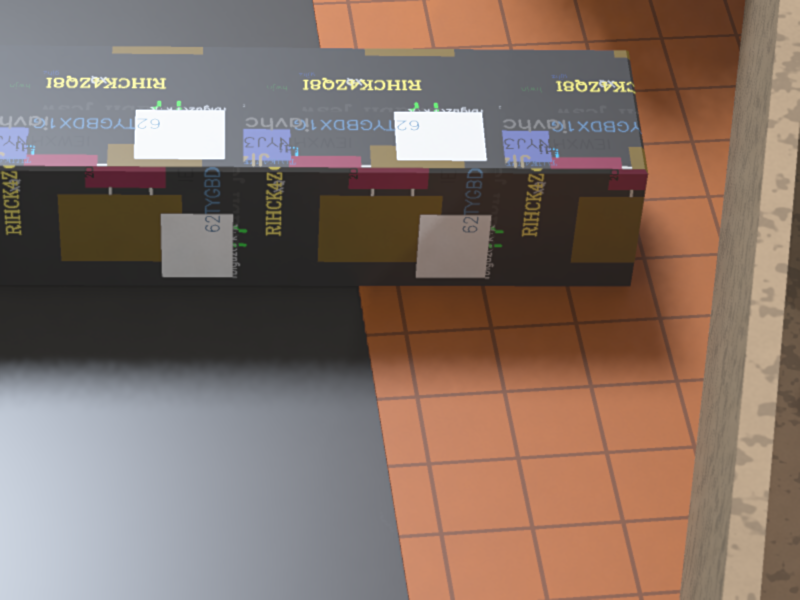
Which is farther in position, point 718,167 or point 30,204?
point 718,167

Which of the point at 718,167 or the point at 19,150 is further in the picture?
the point at 718,167

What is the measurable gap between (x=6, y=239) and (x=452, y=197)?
0.335 ft

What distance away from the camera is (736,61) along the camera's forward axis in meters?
0.69

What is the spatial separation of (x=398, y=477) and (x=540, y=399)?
0.133 feet

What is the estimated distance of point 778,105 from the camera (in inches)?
19.47

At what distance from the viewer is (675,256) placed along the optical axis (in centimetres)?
63.7

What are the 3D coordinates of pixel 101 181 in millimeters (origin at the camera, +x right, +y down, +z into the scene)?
(-67, -26, 596)

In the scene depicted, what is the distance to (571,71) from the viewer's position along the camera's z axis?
2.049ft

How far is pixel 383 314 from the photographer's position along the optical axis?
0.62 meters

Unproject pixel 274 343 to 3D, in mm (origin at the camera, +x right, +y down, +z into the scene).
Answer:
(-29, 10, 612)

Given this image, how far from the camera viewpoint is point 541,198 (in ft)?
1.99

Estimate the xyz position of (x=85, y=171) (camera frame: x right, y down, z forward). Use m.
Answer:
(-0.070, -0.029, 0.594)

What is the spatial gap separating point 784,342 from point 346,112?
114 millimetres

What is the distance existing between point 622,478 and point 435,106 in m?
0.10

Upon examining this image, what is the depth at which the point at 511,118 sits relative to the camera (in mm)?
612

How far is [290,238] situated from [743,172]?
110 mm

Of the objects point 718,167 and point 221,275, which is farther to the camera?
point 718,167

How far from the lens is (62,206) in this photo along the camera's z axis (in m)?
0.60

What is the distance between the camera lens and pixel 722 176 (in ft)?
2.16

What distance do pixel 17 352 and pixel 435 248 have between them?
9.9 centimetres
